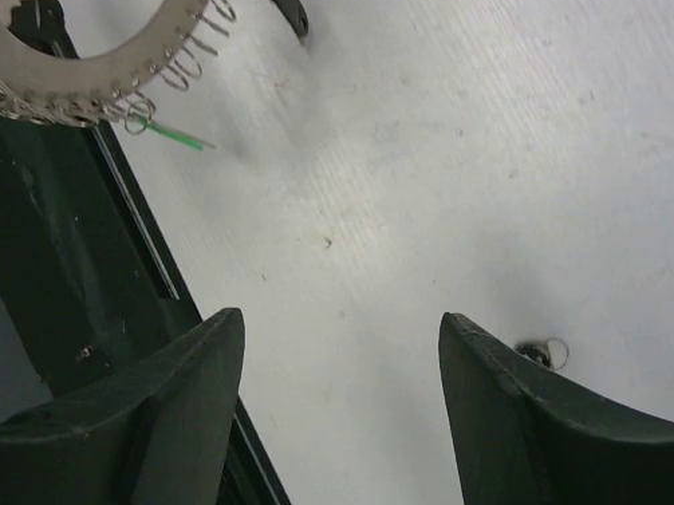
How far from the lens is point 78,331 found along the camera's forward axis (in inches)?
15.55

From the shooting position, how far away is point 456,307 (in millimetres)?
305

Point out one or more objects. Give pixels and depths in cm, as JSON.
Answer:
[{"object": "green key", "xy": [174, 137], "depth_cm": 35.3}]

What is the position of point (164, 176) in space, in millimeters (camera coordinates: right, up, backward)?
(-117, 52, -359)

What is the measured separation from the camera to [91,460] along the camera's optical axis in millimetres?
62

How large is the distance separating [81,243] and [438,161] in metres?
0.26

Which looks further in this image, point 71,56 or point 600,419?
point 71,56

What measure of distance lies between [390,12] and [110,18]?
195 millimetres

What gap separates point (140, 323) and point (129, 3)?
218mm

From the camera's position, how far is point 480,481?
0.340 feet

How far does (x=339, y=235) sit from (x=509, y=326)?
113mm

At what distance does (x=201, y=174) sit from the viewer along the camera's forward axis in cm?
35.0

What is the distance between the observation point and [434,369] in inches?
12.31

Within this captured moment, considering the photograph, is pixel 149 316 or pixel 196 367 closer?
pixel 196 367

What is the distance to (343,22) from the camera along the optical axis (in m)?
0.31

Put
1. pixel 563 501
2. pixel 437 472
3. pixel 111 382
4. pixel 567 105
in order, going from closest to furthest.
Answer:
pixel 563 501, pixel 111 382, pixel 567 105, pixel 437 472

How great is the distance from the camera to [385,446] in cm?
32.7

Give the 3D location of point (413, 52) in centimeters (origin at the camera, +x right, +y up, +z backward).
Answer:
(4.4, 11.4, -29.9)
